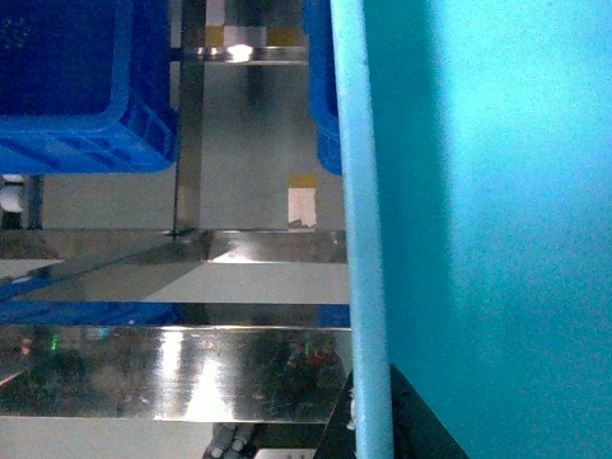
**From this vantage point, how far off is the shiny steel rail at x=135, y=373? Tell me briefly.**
The depth of the shiny steel rail at x=135, y=373 is 7.9 inches.

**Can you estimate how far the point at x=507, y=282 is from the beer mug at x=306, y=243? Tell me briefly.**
I can't see the beer mug here.

